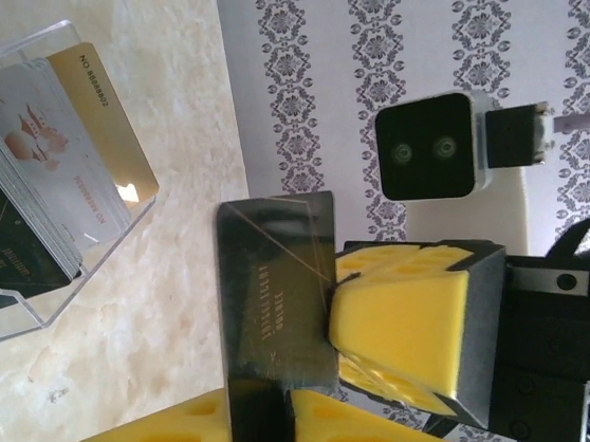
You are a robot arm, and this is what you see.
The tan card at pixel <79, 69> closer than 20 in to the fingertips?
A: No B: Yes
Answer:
B
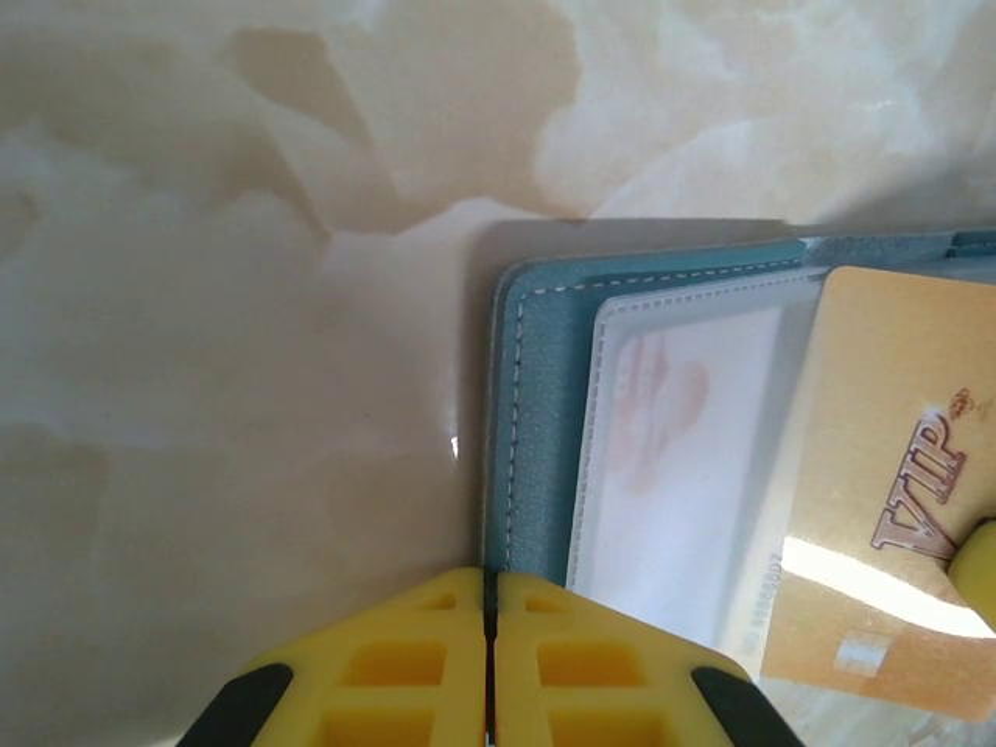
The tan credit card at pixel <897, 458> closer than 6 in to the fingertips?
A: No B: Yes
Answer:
B
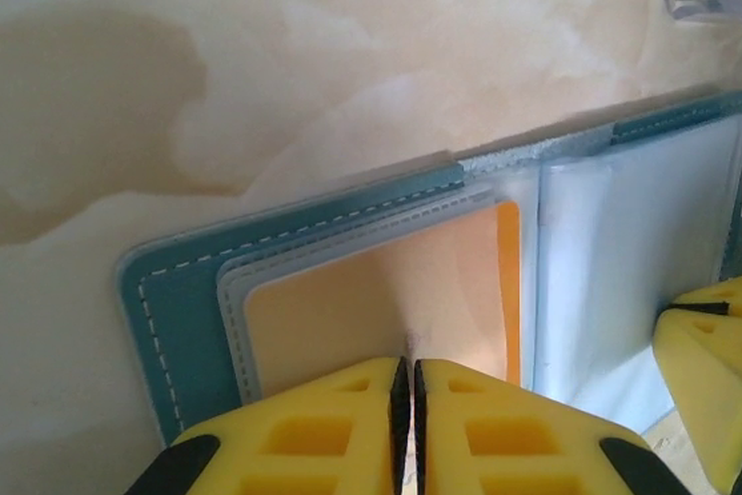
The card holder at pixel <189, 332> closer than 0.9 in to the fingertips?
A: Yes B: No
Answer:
B
